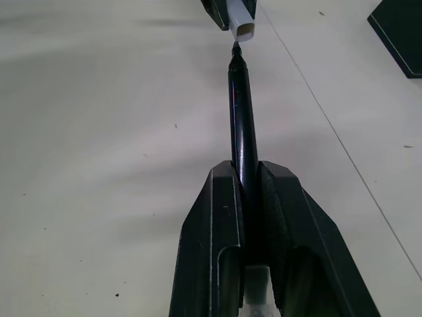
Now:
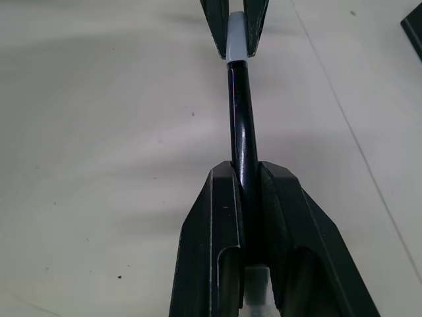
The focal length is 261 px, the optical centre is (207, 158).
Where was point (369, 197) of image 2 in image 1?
[357, 188]
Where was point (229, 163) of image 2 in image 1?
on the gripper
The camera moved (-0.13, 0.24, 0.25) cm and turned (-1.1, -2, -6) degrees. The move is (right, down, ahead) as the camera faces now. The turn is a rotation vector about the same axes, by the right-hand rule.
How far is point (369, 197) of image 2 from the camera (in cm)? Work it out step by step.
In image 1: (357, 188)
Lens distortion: small
Without the rotation = (357, 188) rotated by (1.1, 2, 6) degrees = (365, 200)
Disparity in x = 365 - 369 = -4 px, too small to triangulate
Estimated depth ~ 18.8 cm
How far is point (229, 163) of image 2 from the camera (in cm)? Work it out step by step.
In image 1: it moves with the camera, so can't triangulate
Estimated depth ~ 9.2 cm
